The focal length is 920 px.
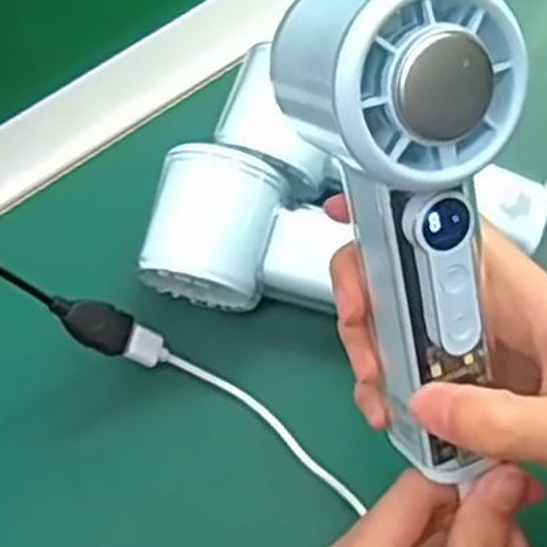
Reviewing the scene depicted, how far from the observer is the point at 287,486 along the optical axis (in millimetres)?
401

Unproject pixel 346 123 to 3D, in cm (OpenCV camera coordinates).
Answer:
(1.8, -3.8, 23.0)

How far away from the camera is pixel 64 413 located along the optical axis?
420 millimetres

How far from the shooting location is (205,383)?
412 millimetres

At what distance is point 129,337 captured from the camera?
15.47 inches

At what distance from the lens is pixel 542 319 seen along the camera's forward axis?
0.274m

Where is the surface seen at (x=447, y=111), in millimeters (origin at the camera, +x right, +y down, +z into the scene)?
(46, -43, 237)

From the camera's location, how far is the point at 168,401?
412 millimetres

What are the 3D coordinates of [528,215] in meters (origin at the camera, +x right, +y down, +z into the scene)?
(0.114, -0.026, 0.406)

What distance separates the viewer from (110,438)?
16.36 inches

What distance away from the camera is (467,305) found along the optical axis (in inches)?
10.55

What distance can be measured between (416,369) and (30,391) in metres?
0.208

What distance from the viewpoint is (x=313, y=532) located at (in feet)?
1.299
